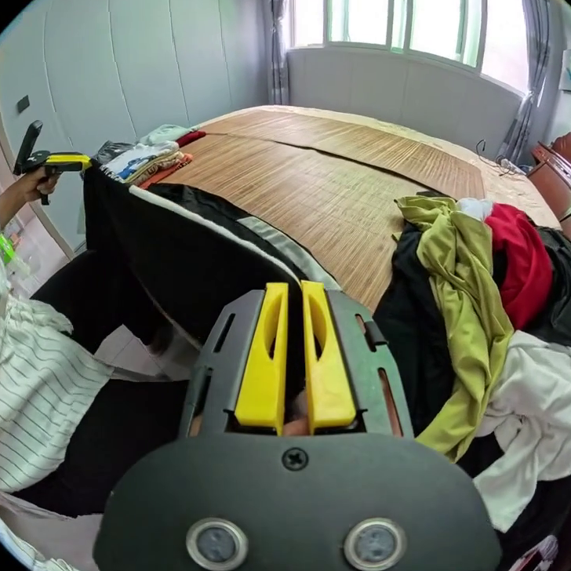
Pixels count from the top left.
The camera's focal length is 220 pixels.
From the camera, how far is the spot at column 205, row 132?

114.0 cm

I need to know: is the spot at column 471, row 259 nearer the camera than the spot at column 483, row 180 is? Yes or no?

yes

Pick the farther one: the spot at column 447, row 216 or the spot at column 288, row 484.

the spot at column 447, row 216

The spot at column 288, row 484 and the spot at column 205, row 132: distance?

157.9 cm

The spot at column 490, row 274: less than 14 cm from camera? Yes or no?

no

what depth is the spot at column 266, row 212 at

57.8 cm

Tell me how far it is between the spot at column 471, row 259 and the spot at column 266, row 212.

49.2 cm

How long would a straight line from the spot at column 490, row 274 to the spot at column 483, row 180 be?

95.5 cm

